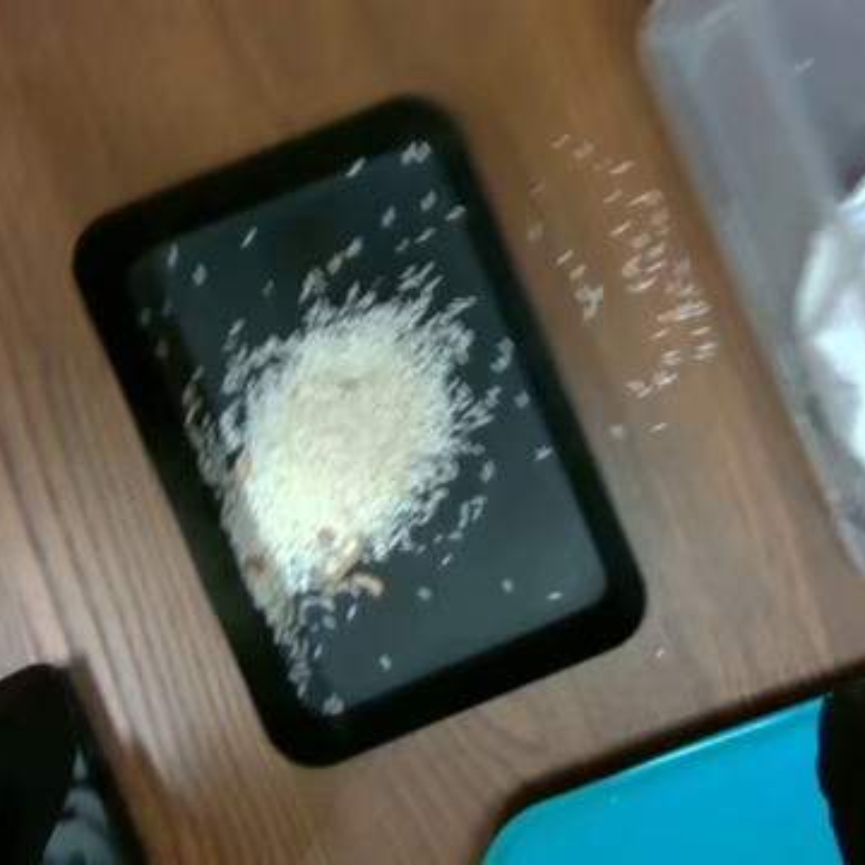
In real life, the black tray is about 11 inches long.
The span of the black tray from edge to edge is 8 inches.
